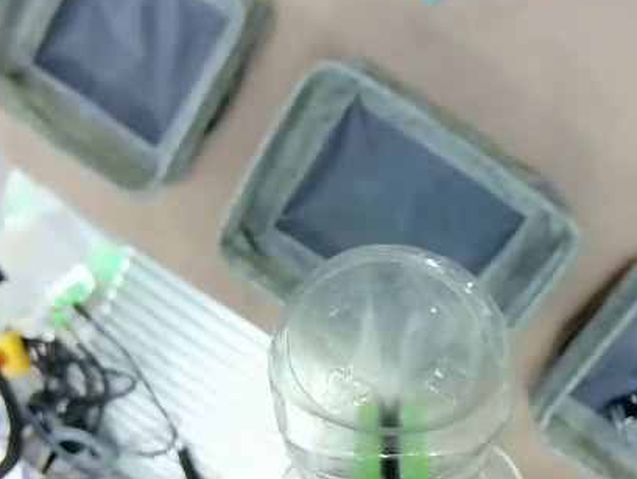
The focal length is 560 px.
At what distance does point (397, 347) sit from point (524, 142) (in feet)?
1.540

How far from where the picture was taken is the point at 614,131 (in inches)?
19.71

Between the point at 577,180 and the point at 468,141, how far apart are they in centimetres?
13.9

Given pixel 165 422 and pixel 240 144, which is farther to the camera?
pixel 165 422

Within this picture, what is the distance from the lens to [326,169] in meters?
0.569

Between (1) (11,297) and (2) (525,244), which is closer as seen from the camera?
(2) (525,244)

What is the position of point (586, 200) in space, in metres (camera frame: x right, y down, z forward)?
(0.265, -0.043, 0.527)

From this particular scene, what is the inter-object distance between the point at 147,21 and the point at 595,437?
0.683 metres

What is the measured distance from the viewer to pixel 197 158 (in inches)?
23.67

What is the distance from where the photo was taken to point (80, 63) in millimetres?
592

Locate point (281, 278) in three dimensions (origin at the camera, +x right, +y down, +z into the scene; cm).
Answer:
(-3.8, 3.9, 57.9)

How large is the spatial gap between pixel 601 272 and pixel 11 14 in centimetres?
70.7

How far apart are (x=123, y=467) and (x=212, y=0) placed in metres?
0.816

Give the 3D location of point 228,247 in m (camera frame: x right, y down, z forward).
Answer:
(-0.088, 0.007, 0.552)

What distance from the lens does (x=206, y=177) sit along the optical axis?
23.85 inches

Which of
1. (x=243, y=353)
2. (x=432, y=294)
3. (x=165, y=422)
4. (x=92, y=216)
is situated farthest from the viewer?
(x=165, y=422)

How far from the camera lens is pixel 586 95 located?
1.630 ft

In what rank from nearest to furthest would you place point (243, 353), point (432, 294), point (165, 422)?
point (432, 294), point (243, 353), point (165, 422)

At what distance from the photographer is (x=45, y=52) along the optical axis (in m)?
0.594

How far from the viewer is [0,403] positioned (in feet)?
3.453

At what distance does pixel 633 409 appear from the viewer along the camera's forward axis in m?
0.544
